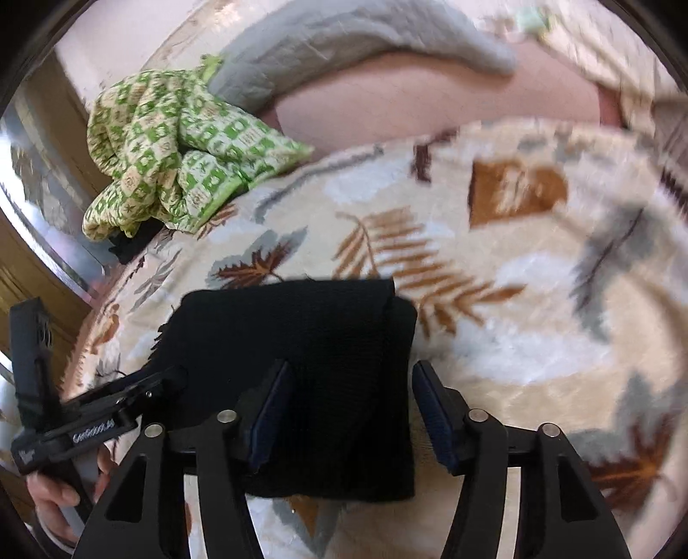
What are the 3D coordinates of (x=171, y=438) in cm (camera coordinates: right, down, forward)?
(-5.8, 4.6, 6.2)

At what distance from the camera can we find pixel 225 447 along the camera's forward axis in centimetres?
6.1

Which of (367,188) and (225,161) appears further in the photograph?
(225,161)

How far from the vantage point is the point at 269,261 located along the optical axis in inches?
11.20

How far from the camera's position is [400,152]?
0.34 m

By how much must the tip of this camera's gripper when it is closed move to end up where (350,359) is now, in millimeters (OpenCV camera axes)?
(-1, -4, 7)

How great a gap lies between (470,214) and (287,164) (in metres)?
0.32

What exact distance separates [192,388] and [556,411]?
0.785 ft

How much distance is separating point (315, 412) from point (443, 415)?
68mm

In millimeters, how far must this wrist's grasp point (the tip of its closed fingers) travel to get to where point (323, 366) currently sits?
17

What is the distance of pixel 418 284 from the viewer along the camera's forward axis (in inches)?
7.83

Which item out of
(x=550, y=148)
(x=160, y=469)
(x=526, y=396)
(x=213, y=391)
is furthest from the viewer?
(x=550, y=148)

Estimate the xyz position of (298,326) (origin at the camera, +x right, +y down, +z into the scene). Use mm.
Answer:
(-31, 17, 155)

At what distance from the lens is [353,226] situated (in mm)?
267

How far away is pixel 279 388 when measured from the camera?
96 millimetres

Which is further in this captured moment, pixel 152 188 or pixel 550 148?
pixel 152 188

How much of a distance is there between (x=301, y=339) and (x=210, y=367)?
0.248 feet

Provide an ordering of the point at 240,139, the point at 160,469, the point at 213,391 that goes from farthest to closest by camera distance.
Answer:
the point at 240,139 → the point at 213,391 → the point at 160,469

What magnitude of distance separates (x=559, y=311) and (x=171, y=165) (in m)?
0.60

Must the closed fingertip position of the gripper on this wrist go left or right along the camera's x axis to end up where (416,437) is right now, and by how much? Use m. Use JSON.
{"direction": "right", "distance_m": 0.037}

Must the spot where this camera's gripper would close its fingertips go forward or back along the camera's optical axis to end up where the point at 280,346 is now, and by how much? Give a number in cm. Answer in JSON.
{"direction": "forward", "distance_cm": 2.3}

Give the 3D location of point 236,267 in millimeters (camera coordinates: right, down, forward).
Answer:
(-139, -37, 303)

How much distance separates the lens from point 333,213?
29.5 centimetres

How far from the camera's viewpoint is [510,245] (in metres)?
0.19

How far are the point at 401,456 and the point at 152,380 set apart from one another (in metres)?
0.17

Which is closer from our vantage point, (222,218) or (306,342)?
(306,342)

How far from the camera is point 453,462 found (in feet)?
0.21
